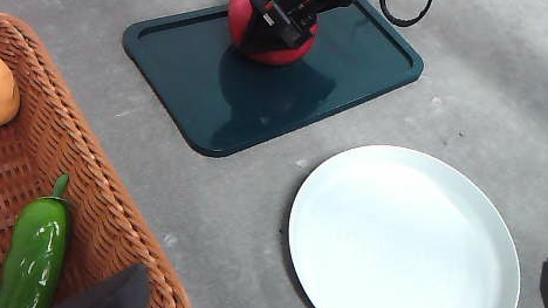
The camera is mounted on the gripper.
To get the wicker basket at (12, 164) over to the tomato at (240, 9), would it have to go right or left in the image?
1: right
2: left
1
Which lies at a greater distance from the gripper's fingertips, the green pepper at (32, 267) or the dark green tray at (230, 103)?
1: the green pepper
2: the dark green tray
2
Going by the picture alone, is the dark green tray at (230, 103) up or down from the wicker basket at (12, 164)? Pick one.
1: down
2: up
2
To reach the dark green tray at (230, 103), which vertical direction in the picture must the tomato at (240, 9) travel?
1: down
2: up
1
